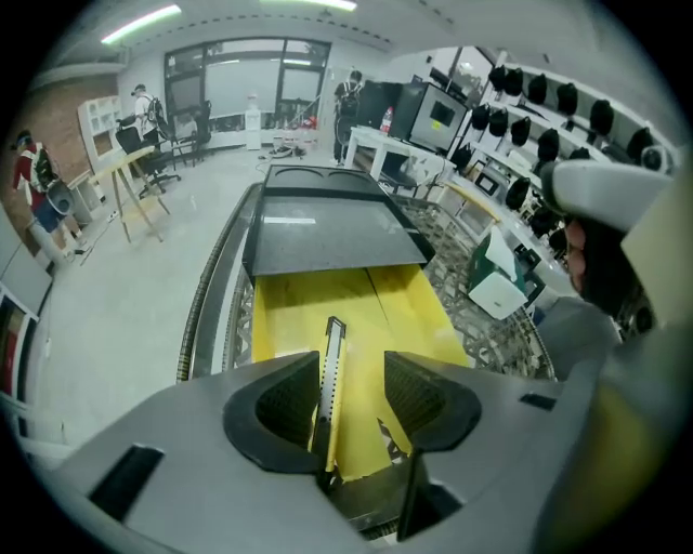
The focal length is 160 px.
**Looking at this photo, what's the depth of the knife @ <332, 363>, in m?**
0.139

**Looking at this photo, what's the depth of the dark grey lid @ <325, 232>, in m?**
0.190

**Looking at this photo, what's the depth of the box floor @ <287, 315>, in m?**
0.172

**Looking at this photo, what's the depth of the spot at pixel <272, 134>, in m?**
2.690

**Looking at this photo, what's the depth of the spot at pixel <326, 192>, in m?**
0.233

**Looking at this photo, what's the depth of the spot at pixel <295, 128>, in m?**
2.748

